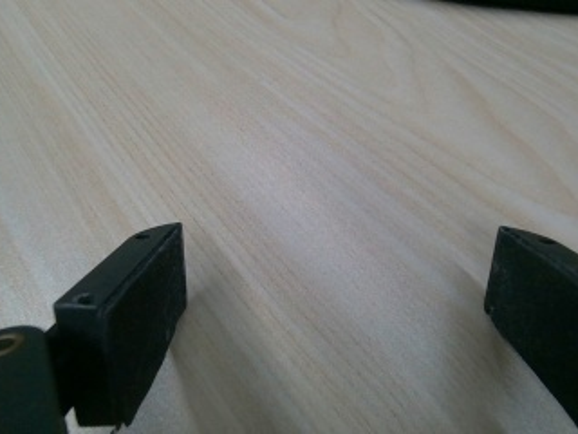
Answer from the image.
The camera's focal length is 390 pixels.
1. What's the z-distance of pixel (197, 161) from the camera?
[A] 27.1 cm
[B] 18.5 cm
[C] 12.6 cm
[C]
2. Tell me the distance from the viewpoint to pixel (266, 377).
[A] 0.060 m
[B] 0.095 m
[B]
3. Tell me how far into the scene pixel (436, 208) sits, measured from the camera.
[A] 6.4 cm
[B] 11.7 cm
[B]
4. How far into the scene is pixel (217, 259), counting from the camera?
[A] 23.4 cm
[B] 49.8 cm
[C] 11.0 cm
[C]
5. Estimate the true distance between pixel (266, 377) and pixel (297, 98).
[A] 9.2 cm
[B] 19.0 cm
[A]
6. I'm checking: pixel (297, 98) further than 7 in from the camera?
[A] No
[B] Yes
[A]
